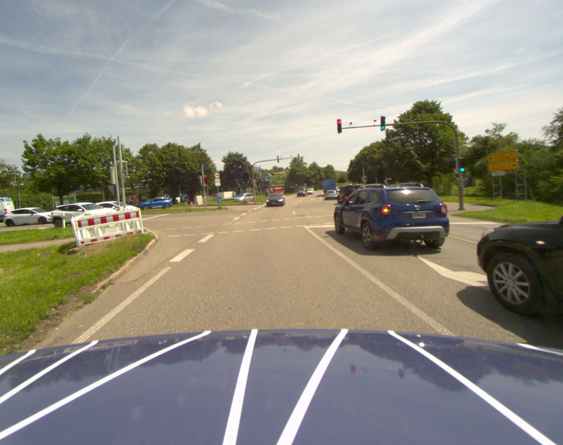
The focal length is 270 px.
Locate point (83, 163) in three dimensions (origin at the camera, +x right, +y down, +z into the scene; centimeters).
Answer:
(-2835, -836, 3471)

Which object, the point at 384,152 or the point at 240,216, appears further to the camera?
the point at 384,152

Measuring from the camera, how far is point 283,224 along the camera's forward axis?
1355 centimetres

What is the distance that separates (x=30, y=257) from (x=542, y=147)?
38.2 metres

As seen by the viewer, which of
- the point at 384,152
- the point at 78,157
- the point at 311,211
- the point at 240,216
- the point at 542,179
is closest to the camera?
the point at 240,216

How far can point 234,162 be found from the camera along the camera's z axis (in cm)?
6216

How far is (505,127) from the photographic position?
29.4 m

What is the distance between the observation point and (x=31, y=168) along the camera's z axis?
34.3 metres

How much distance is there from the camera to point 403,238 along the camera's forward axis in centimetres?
628

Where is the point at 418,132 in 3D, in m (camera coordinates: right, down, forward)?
(19.72, -13.20, 39.78)

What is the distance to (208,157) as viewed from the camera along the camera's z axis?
161 feet

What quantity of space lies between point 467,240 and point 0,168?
107 metres

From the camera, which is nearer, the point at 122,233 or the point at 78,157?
the point at 122,233

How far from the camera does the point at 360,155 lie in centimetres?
5129

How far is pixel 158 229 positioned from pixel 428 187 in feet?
150

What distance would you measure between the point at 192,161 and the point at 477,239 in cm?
4530

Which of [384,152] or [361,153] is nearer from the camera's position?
[384,152]

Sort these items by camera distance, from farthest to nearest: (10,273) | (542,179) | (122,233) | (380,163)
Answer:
(380,163), (542,179), (122,233), (10,273)

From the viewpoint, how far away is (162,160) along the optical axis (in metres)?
44.3

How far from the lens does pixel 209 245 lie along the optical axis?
8.80 metres

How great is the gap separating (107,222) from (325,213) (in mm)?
13923

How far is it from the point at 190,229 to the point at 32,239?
345 inches

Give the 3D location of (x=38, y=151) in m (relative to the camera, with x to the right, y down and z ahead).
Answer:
(-34.54, -10.01, 33.61)
